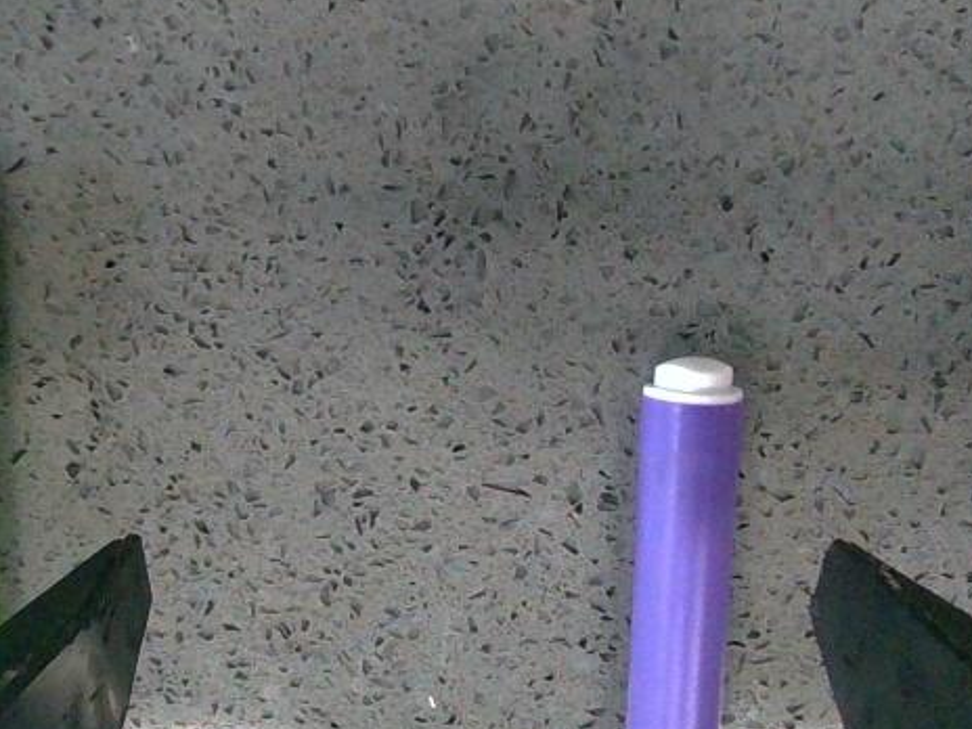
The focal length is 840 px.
The purple pen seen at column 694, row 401 — left of the gripper or not?
no
How far in front of the end effector tip, along its axis, is the purple pen? No need to be exact.
0.03 meters
